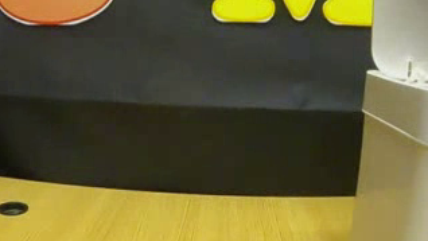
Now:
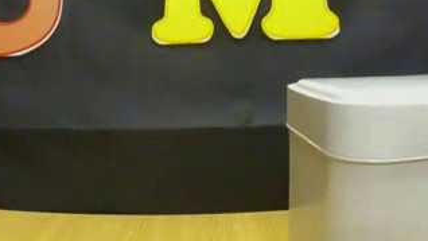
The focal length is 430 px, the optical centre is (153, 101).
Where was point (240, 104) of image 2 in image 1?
[298, 86]
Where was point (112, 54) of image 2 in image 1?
[170, 29]
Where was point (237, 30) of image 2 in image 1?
[299, 12]
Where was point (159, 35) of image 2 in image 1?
[219, 12]
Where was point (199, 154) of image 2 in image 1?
[253, 135]
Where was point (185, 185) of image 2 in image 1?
[235, 166]
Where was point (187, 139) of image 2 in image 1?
[242, 119]
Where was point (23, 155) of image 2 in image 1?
[72, 128]
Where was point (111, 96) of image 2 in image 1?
[167, 72]
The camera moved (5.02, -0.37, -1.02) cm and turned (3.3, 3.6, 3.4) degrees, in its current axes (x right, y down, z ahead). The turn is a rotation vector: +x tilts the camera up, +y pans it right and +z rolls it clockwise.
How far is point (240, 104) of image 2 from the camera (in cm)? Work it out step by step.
In image 1: (298, 86)
Lens distortion: too large to triangulate
Estimated depth ≈ 71.7 cm
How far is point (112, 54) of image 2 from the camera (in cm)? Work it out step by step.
In image 1: (170, 29)
Lens distortion: too large to triangulate
Estimated depth ≈ 74.7 cm
